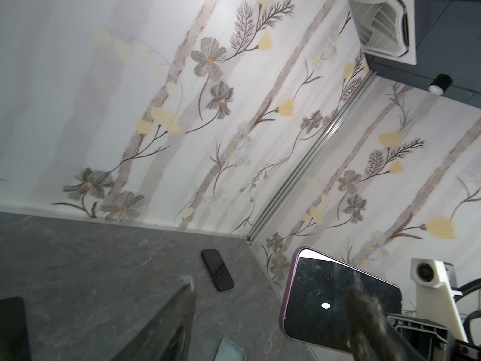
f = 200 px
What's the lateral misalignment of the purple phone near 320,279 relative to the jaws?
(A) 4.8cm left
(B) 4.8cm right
B
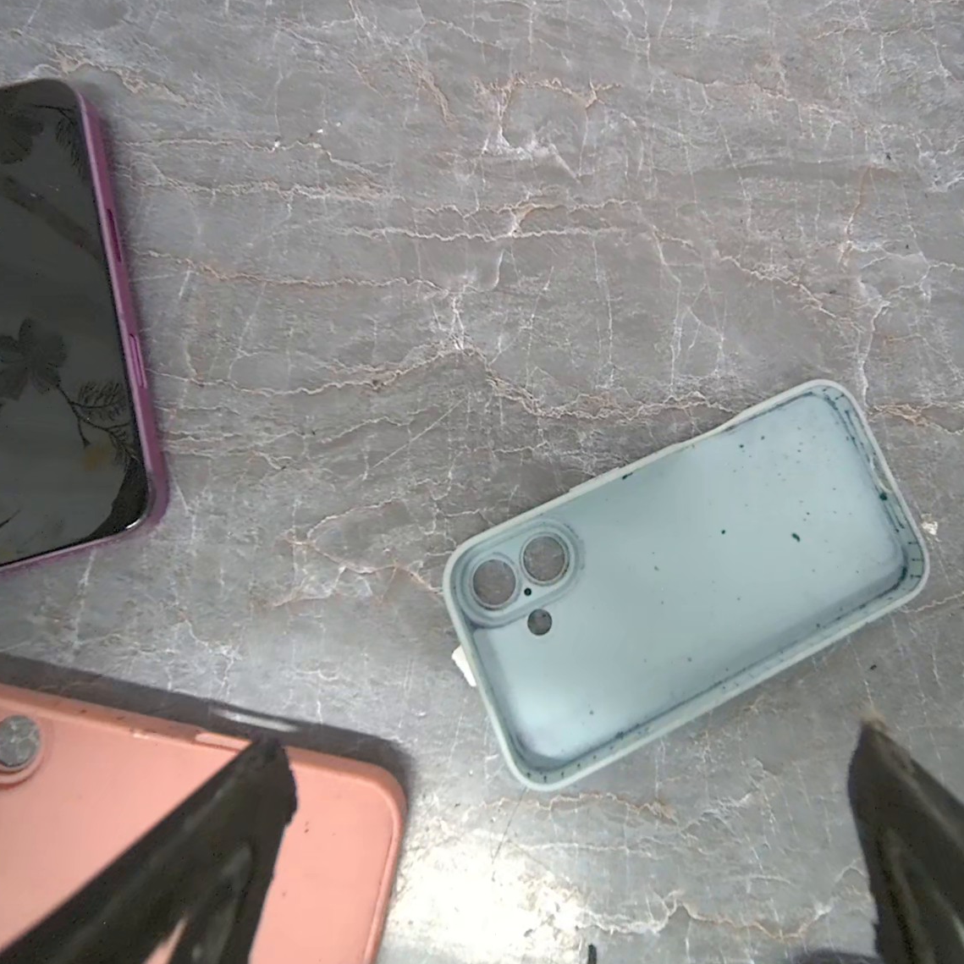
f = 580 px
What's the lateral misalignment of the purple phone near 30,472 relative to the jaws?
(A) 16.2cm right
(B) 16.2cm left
B
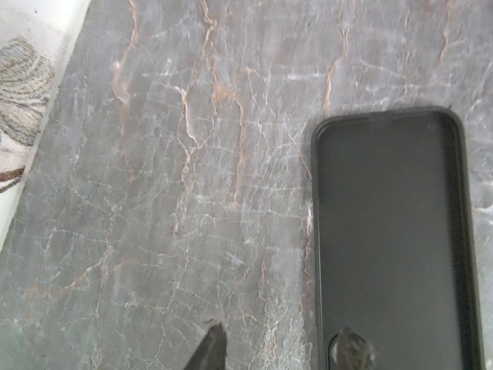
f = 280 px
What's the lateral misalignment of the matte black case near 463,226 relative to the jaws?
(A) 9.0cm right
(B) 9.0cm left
A
